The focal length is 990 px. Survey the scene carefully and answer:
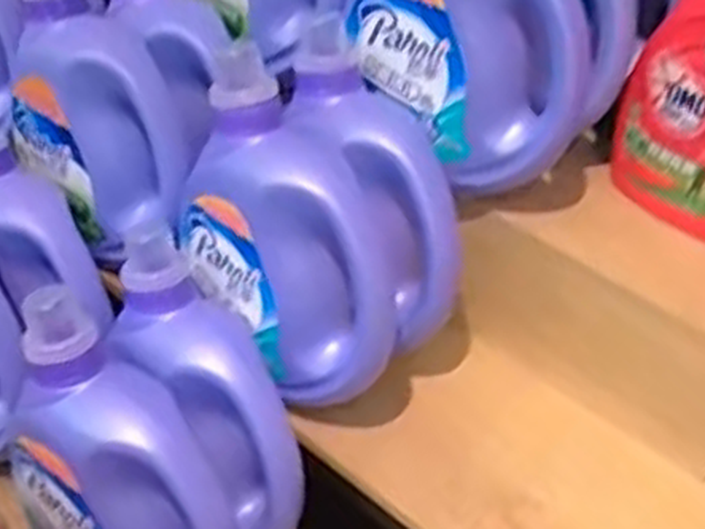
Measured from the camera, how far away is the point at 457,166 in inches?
34.97

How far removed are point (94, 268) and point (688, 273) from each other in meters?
0.549

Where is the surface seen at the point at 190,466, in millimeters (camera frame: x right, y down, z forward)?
(-122, 152, 746)

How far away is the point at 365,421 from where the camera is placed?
0.881 meters

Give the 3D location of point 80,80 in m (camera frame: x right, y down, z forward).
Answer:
(-0.245, -0.165, 0.888)

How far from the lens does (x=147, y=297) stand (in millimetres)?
816

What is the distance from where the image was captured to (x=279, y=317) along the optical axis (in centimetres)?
82.1

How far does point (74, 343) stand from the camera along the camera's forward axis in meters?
0.740

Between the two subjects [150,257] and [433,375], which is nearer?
[150,257]

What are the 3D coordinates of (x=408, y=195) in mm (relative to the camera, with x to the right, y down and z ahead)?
(46, -57, 825)

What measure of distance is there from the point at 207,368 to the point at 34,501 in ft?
0.583

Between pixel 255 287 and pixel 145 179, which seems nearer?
pixel 255 287

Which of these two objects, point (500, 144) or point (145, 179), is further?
point (145, 179)

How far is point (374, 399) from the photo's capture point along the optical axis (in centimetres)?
90.7

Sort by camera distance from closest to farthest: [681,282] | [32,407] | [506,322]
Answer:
1. [32,407]
2. [681,282]
3. [506,322]

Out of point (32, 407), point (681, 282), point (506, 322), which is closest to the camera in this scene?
point (32, 407)

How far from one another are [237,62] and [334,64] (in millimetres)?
114

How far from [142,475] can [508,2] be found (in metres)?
0.478

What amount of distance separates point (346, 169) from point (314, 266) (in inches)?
3.25

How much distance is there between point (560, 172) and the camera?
979 mm

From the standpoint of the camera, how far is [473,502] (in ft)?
2.785

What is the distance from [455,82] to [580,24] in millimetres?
111

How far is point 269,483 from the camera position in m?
0.824
